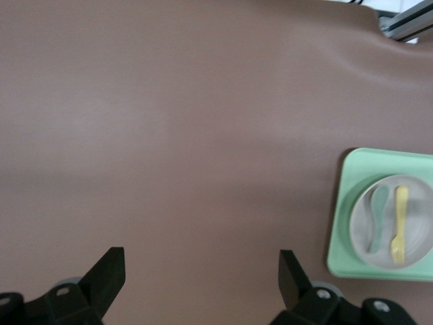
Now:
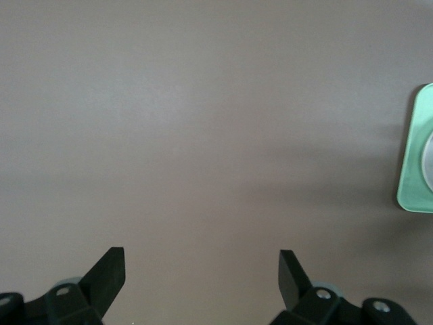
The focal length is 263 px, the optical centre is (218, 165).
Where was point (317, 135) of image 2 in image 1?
[245, 197]
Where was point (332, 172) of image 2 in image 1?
[261, 237]
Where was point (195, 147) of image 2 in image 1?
[110, 210]
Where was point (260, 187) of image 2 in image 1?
[183, 253]
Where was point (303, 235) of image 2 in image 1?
[231, 304]
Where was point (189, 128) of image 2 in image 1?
[102, 188]
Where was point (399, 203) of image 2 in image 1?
[329, 268]
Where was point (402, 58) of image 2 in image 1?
[330, 121]
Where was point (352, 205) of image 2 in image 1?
hidden
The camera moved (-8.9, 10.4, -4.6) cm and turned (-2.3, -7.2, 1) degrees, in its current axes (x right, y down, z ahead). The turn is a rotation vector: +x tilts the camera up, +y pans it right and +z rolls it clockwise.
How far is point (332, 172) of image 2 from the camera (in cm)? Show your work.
Match in image 1: (261, 237)
Lens distortion: small
With the camera's turn undone = (261, 237) rotated by (2.3, 7.2, -1) degrees = (296, 227)
Shift in y = 227 - 172 = 55 px
Pixels from centre = 227 - 165 = 62 px
Depth = (focal length · move down - pixels from centre · move ahead) / shift = (263 · 10.4 - 62 · (-4.6)) / 55 = (2735.2 - (-285.2)) / 55 = 3020.4 / 55 = 54.9 cm
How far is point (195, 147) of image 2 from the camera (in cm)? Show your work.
Match in image 1: (110, 210)
Lens distortion: small
With the camera's turn undone = (110, 210) rotated by (2.3, 7.2, -1) degrees = (148, 199)
Shift in y = 199 - 147 = 52 px
Pixels from centre = 199 - 165 = 34 px
Depth = (focal length · move down - pixels from centre · move ahead) / shift = (263 · 10.4 - 34 · (-4.6)) / 52 = (2735.2 - (-156.4)) / 52 = 2891.6 / 52 = 55.6 cm
